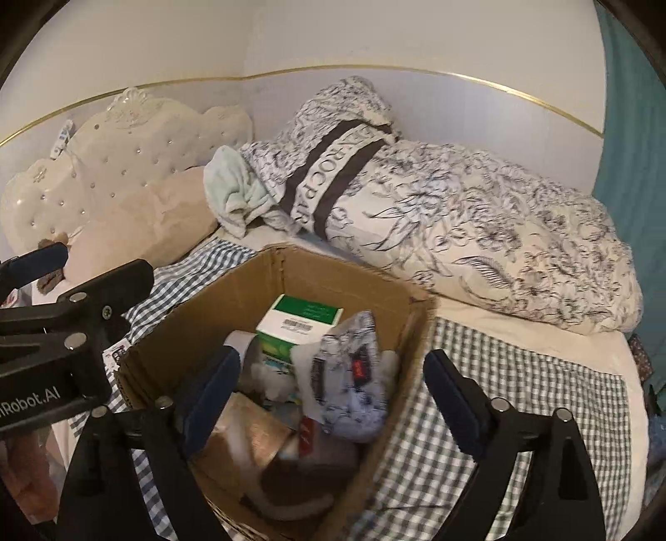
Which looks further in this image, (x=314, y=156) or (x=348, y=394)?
(x=314, y=156)

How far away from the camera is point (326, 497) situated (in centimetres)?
20.5

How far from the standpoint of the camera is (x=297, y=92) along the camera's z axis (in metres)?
1.182

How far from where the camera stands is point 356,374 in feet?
0.721

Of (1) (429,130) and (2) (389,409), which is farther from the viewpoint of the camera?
(1) (429,130)

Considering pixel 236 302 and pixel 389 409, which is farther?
pixel 236 302

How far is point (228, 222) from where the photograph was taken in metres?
0.665

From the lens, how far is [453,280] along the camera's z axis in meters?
0.458

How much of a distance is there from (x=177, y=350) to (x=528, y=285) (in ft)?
1.933

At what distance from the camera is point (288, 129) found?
0.787 m

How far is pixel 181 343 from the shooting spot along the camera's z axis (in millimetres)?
240

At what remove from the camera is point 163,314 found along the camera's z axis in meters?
0.415

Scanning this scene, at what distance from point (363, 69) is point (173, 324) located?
4.404 feet

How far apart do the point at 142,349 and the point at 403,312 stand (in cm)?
28.9

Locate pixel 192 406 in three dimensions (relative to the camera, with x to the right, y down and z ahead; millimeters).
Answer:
(-47, 43, 70)

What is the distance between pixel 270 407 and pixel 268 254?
19.7 centimetres

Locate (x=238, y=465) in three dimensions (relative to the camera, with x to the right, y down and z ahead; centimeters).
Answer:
(-9.3, 18.3, 19.2)

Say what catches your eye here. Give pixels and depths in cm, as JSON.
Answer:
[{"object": "patterned packet", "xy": [349, 374], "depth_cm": 22.6}, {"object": "box", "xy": [232, 291], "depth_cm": 29.8}]
